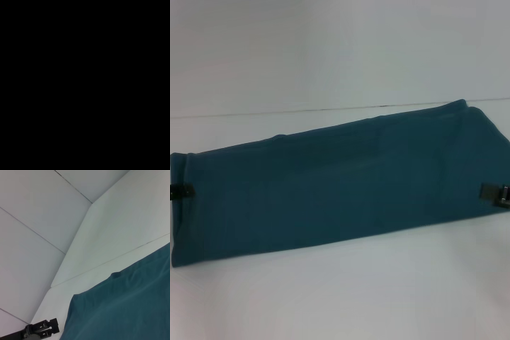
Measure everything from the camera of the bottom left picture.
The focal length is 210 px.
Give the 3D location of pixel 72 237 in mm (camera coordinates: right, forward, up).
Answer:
(-67, 1150, 92)

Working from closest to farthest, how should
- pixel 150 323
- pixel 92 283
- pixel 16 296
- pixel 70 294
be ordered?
pixel 150 323, pixel 92 283, pixel 70 294, pixel 16 296

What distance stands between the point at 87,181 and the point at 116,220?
1.465ft

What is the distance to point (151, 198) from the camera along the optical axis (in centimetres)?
64.7

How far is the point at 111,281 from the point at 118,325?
14.2cm

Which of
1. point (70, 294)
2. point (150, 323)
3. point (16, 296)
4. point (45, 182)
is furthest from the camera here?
point (45, 182)

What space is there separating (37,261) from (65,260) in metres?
0.129

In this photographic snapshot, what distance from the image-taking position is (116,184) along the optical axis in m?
1.079

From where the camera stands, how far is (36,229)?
3.454ft

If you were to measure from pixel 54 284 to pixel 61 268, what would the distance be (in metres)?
0.096

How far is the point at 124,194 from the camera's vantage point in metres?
0.883

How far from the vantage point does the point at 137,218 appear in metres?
0.642

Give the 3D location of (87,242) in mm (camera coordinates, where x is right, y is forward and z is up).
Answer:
(11, 913, 55)

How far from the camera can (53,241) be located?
1.089 m

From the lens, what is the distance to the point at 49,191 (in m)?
1.117

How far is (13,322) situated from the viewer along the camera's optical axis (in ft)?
2.920

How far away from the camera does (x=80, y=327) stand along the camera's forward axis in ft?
1.743

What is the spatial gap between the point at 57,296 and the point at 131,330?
46.9cm

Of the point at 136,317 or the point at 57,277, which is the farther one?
the point at 57,277

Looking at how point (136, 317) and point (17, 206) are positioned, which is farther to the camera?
point (17, 206)

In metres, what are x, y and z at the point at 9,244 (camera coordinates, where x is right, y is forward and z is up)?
(-0.335, 0.967, 0.048)

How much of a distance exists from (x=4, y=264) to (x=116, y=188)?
624mm

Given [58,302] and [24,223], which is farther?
[24,223]
